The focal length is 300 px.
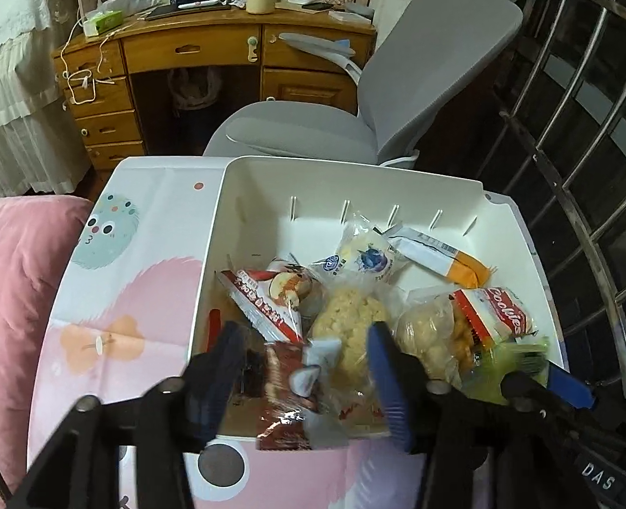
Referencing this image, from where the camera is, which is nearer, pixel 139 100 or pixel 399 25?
pixel 399 25

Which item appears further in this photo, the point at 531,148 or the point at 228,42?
the point at 228,42

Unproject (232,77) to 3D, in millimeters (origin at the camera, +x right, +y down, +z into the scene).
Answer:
(-362, -814, 1172)

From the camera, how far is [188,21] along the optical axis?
2.155ft

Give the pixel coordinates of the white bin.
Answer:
(458, 200)

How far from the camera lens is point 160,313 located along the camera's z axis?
10.69 inches

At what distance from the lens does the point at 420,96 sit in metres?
0.443

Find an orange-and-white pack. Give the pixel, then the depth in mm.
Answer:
(444, 254), 299 mm

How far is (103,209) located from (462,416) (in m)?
0.431

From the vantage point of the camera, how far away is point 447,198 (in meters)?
0.327

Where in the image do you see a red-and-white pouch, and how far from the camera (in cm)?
(265, 300), 22.8 cm

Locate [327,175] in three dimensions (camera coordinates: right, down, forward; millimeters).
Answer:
(15, -81, 300)

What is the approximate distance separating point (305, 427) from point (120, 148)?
1332 mm

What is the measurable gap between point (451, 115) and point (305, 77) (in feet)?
1.592

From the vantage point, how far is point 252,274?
241 mm

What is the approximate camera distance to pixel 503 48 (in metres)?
0.278

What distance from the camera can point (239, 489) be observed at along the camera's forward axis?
19.3 cm

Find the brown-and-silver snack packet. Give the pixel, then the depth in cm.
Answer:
(295, 392), 15.9 cm

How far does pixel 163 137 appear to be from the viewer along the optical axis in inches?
46.67

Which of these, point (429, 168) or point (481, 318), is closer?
point (481, 318)

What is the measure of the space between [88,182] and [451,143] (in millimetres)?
1546
